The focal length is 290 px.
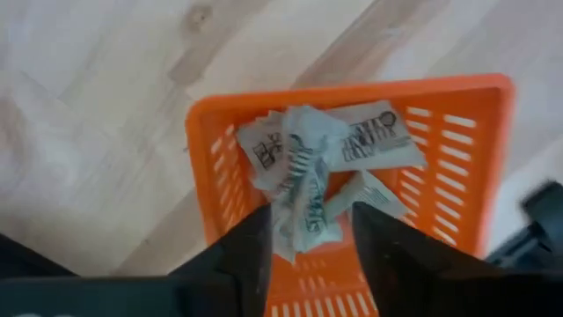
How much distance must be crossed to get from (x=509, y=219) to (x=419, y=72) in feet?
0.413

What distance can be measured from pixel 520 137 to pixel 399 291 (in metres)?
0.156

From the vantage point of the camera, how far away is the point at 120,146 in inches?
5.48

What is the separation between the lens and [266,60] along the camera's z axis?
0.442 feet

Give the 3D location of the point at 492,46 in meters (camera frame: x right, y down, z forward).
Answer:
(0.109, -0.060, 0.147)

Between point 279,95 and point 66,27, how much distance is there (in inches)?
4.08

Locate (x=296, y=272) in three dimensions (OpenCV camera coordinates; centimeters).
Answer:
(0.8, 7.0, 17.9)

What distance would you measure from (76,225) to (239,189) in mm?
91

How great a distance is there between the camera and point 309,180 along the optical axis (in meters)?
0.131

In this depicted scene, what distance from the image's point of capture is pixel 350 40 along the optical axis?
5.38 inches

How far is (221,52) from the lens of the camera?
13.1 cm

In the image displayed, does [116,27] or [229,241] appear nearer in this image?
[229,241]

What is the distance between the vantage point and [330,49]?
0.450ft

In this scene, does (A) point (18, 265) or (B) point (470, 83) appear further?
(A) point (18, 265)

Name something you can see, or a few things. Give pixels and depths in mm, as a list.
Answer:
- basket [353,92]: 88 mm
- crumpled sachet [303,202]: 134 mm

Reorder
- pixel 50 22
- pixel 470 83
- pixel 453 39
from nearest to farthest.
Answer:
pixel 470 83 → pixel 50 22 → pixel 453 39

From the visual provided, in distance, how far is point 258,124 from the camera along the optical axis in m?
0.135

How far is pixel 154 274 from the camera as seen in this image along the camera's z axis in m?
0.166
